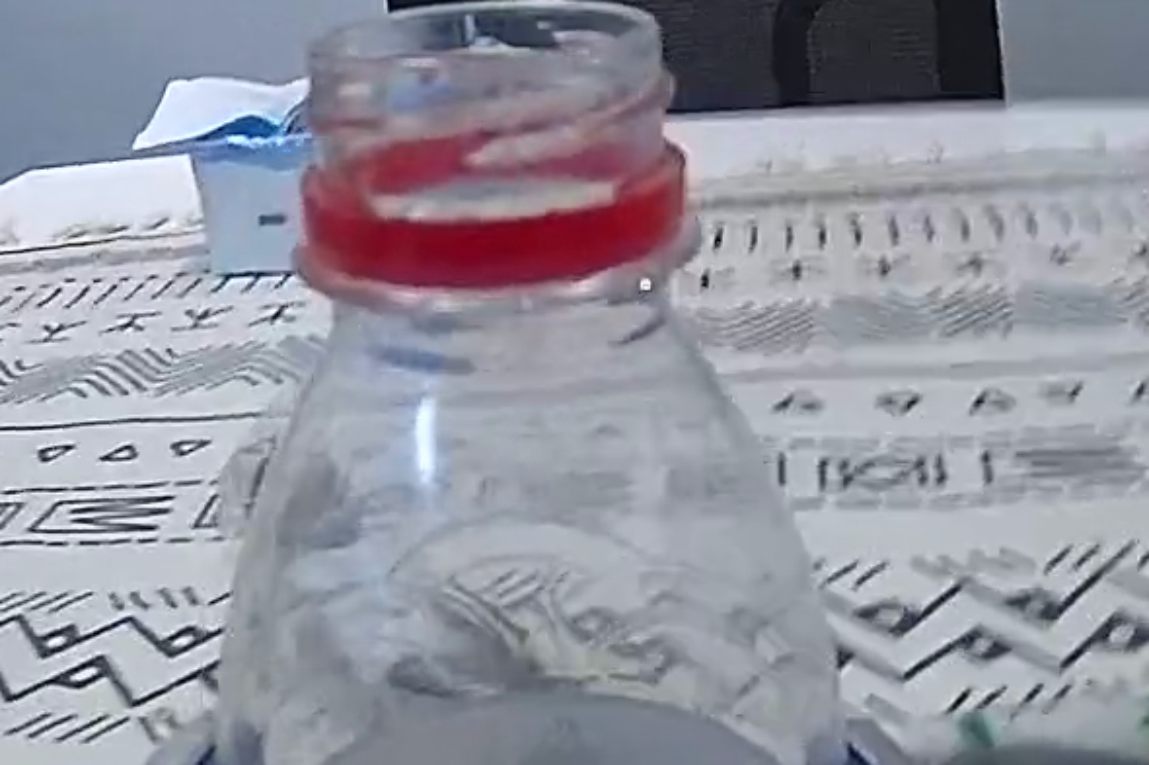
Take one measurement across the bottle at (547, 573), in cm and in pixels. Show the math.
Real size ≈ 4.5 cm
Endpoints: (236, 573), (809, 573)
Size in pixels = 809 - 236 = 573 px
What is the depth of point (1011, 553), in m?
0.375
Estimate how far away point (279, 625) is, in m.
0.108
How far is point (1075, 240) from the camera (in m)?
0.609
